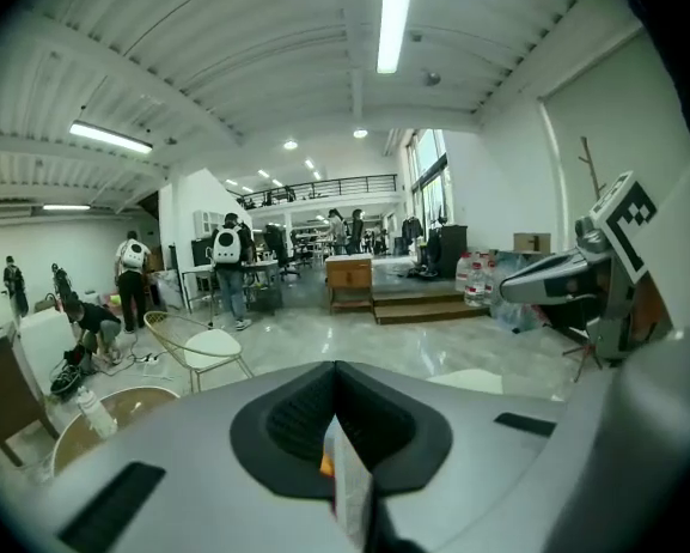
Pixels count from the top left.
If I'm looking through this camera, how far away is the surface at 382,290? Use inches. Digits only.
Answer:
105.8
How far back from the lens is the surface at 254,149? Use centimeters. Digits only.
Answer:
235.6
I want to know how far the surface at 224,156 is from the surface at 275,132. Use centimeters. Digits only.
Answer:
102.2
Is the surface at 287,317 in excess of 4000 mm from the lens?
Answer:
No
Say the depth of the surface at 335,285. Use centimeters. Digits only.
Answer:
235.4
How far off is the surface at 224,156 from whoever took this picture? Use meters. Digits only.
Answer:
2.382
